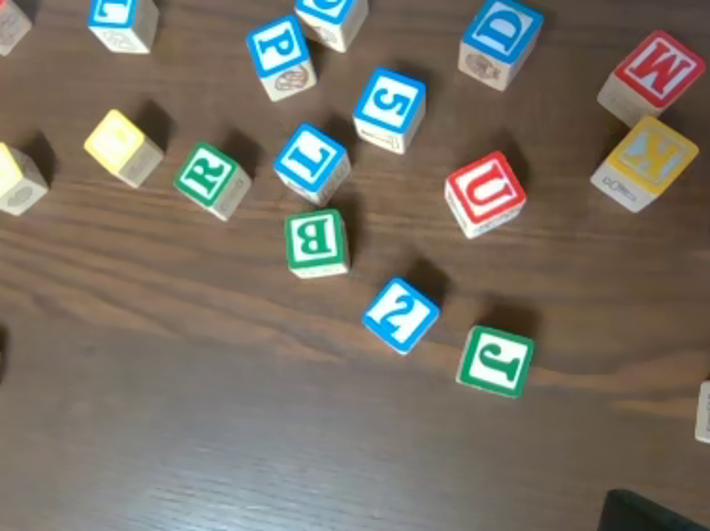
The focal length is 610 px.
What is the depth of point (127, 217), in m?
0.391
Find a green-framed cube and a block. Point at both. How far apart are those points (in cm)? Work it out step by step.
Green-framed cube: pixel (500, 351), depth ≈ 30.2 cm
Block: pixel (654, 76), depth ≈ 29.3 cm
Offset across the image ≈ 15.1 cm
Depth offset = 30.2 − 29.3 = 0.9 cm
Total distance = √(offset across the image² + depth offset²) = √(15.1² + 0.9²) = 15.1 cm
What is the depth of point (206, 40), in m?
0.386
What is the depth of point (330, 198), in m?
0.359
